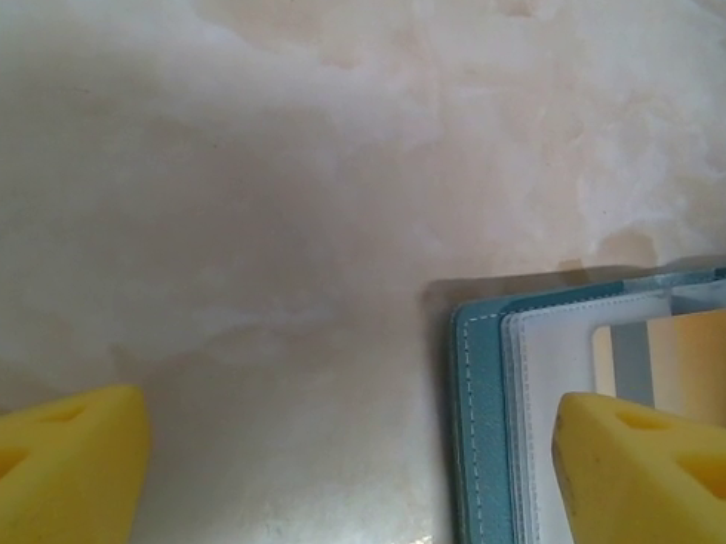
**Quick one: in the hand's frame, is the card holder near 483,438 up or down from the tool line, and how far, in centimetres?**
Go 2.9 cm down.

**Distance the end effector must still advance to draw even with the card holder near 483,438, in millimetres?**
22 mm more.

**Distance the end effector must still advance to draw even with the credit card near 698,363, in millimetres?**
51 mm more.

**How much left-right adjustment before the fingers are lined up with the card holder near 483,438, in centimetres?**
From here, 2.9 cm to the right.

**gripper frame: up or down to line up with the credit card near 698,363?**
Move down.

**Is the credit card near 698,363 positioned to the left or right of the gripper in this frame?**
It's right for the credit card near 698,363.

